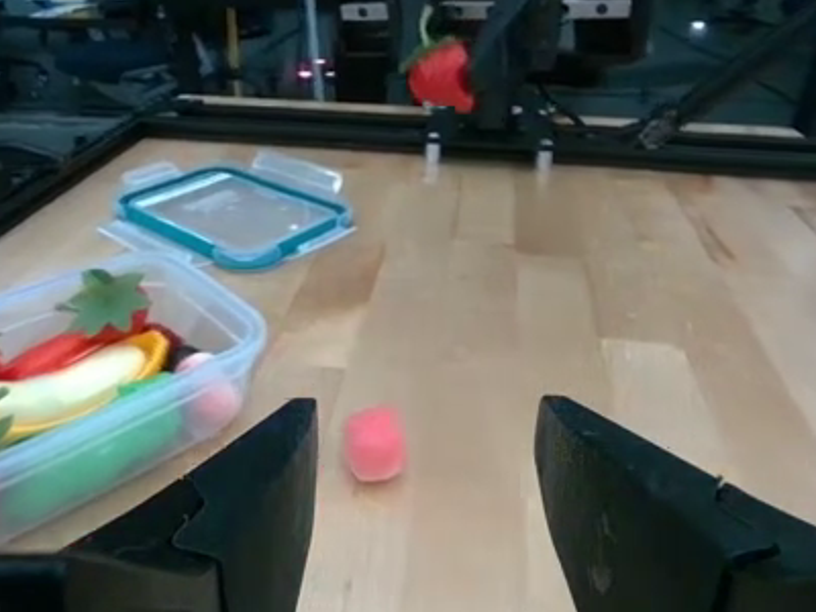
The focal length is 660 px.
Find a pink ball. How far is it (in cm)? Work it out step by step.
Position in the image: (372, 429)
Endpoints: (368, 408), (380, 480)
Apparent span = √((380 − 368)² + (480 − 408)²) = 73 px
Physical span ≈ 3.1 cm
Depth = focal length × physical span / apparent span = 660 × 3.1 / 73 = 28.0 cm
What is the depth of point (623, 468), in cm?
7.8
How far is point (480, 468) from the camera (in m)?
0.298
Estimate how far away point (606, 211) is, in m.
0.547
